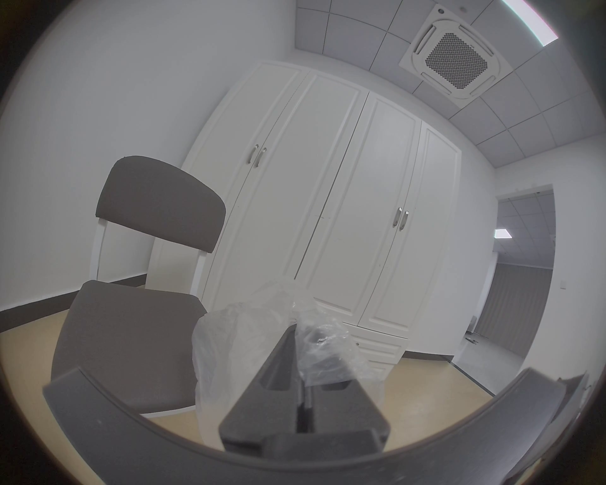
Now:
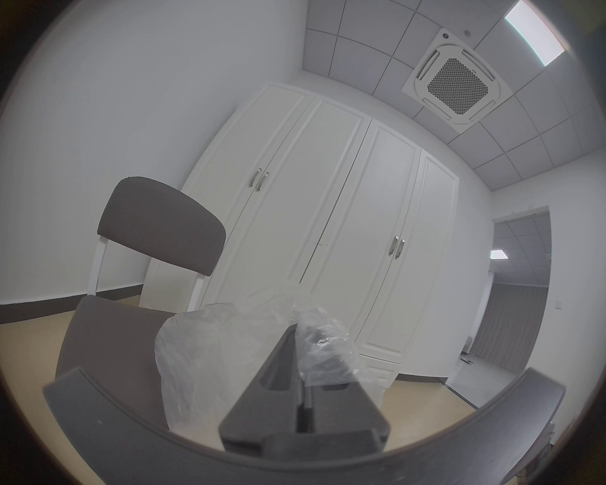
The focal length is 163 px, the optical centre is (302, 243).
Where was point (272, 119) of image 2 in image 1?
[267, 96]
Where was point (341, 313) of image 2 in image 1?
[347, 286]
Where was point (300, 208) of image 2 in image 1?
[300, 182]
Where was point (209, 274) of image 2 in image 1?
[211, 250]
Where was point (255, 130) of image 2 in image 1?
[250, 108]
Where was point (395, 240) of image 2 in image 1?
[398, 211]
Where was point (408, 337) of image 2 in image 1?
[414, 311]
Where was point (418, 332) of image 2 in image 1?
[424, 306]
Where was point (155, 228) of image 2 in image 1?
[153, 205]
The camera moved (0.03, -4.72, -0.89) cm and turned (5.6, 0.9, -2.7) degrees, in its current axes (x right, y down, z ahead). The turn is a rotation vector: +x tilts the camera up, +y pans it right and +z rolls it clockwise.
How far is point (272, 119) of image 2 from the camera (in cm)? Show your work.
Same point in image 1: (267, 96)
Lens distortion: too large to triangulate
Depth ≈ 81.2 cm
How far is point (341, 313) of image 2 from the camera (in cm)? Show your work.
Same point in image 1: (347, 286)
Lens distortion: small
Corrected for the turn = (347, 286) rotated by (-5.6, -0.9, 2.7) degrees = (343, 305)
Shift in y = 305 − 313 = -8 px, too small to triangulate
Depth ≈ 76.0 cm
